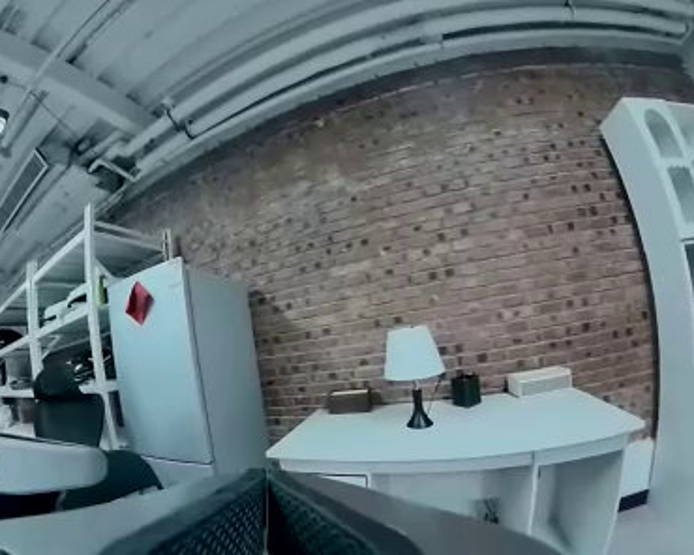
Could you estimate how far the surface at (334,317) is from the camera?
Approx. 147 centimetres
Need depth of the surface at (216,449) from the camera.
Approx. 91 centimetres
How far from the camera would you say the surface at (377,327) is?
Approx. 143 centimetres
Which of the surface at (10,323) and the surface at (456,353) is at the greater distance from the camera?
The surface at (10,323)
Can you tell how far the surface at (282,216) is from the camera?
Approx. 163 centimetres
Tell me the distance between the surface at (377,327) and the surface at (10,323).
Approx. 410 centimetres
Estimate how far from the lens the surface at (30,267) is.
Approx. 128 centimetres
